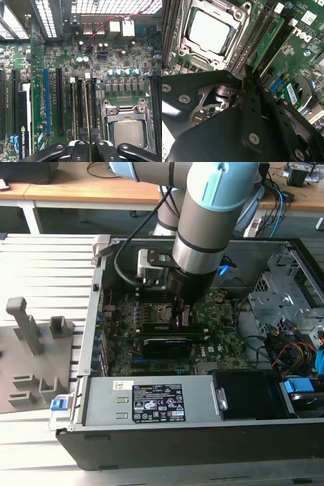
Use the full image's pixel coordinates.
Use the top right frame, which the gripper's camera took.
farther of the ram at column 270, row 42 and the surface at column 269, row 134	ram at column 270, row 42
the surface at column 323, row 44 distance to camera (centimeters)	16.5
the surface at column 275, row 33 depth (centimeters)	14.9
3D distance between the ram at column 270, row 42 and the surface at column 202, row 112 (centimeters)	17.3
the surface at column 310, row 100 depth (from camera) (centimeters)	12.9
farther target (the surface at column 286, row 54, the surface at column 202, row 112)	surface at column 202, row 112
